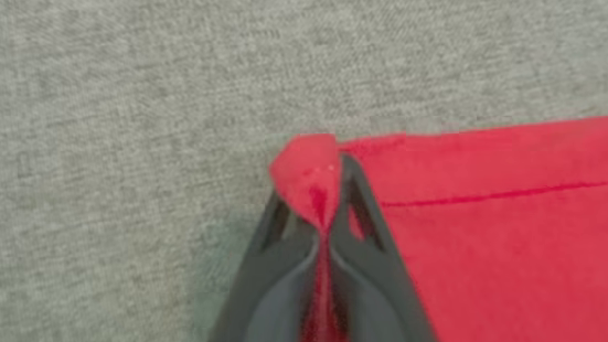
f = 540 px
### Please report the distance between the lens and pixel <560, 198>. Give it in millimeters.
approximately 111 millimeters

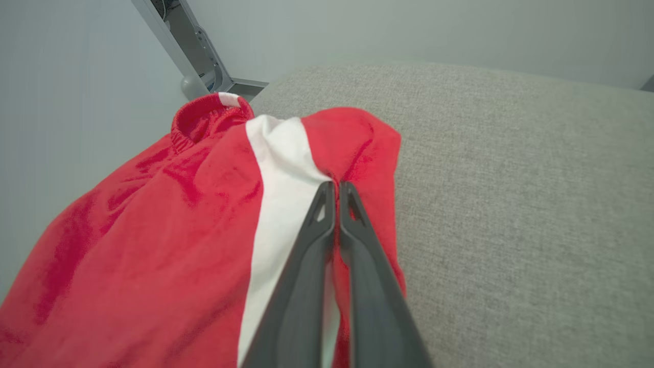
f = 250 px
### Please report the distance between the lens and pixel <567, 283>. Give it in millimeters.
approximately 107 millimeters

